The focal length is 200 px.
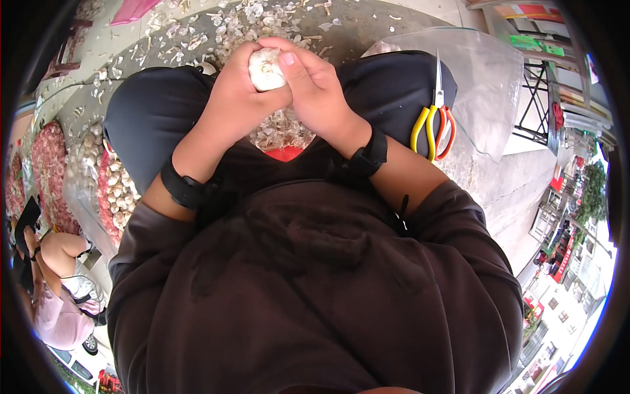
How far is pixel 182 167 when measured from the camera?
18.7 cm

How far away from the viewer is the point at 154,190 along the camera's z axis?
18.2 centimetres

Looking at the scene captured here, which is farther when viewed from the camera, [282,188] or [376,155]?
[282,188]

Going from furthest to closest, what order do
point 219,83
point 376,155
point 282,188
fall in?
point 282,188
point 376,155
point 219,83

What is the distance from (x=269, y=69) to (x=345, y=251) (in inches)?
7.49

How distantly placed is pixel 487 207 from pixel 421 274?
173.9 centimetres

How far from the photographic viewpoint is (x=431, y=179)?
0.25m

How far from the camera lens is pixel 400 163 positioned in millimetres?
243

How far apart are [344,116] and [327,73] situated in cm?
5.3

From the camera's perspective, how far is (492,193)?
1.15 m

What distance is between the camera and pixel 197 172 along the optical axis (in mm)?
199

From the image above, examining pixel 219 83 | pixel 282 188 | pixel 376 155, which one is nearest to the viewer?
pixel 219 83

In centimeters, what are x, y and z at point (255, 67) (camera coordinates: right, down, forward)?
(-6.0, -13.0, 16.8)

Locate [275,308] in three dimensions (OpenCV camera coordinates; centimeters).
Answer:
(-2.9, 8.4, 13.1)

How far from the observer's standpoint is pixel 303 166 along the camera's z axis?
1.114 feet

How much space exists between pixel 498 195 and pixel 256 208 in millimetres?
1877

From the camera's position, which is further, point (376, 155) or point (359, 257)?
point (376, 155)

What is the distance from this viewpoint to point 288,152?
0.67 meters

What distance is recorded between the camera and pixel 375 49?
0.48 meters

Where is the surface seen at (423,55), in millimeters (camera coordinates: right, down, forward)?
(177, -228, 233)

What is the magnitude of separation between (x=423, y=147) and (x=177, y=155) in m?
0.35

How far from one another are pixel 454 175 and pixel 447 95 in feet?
3.06
